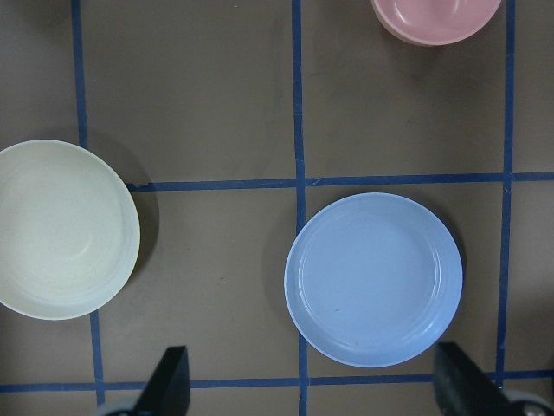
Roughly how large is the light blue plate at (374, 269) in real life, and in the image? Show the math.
Physical size ≈ 19.9 cm
Edges: (285, 280), (461, 280)
Size in the image = 461 - 285 = 176 px
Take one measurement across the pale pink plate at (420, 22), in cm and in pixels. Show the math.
Physical size ≈ 10.6 cm
Edges: (381, 22), (486, 22)
Size in the image = 486 - 381 = 105 px
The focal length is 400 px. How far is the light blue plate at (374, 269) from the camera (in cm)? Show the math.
Distance from the camera = focal length · physical size / size in the image = 400 · 19.9 / 176 = 45.2 cm
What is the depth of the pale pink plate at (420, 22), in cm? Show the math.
Distance from the camera = focal length · physical size / size in the image = 400 · 10.6 / 105 = 40.4 cm
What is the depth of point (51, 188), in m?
0.46
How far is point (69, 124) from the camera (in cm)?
45.9
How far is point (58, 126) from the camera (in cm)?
46.0
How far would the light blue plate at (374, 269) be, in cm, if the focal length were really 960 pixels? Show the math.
Distance from the camera = focal length · physical size / size in the image = 960 · 19.9 / 176 = 108.5 cm
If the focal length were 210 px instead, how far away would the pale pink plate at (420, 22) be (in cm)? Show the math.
Distance from the camera = focal length · physical size / size in the image = 210 · 10.6 / 105 = 21.2 cm
